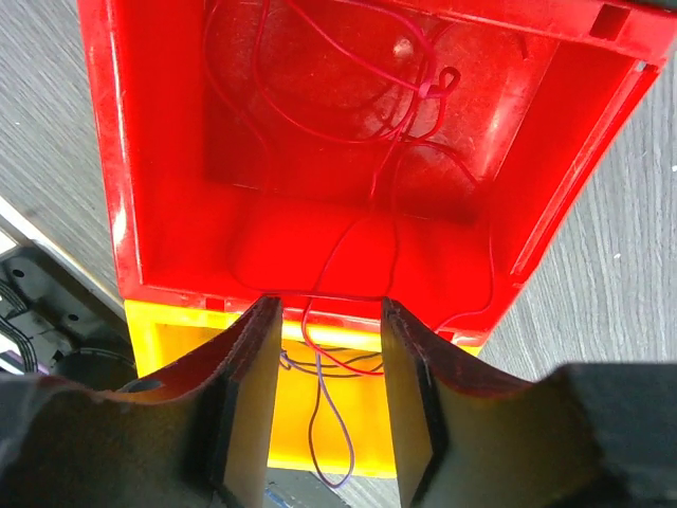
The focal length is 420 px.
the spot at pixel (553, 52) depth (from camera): 17 cm
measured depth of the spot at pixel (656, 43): 10 cm
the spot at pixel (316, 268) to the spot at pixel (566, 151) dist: 11 cm
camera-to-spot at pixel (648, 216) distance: 22 cm
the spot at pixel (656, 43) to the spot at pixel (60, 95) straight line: 22 cm
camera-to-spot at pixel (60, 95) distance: 18 cm
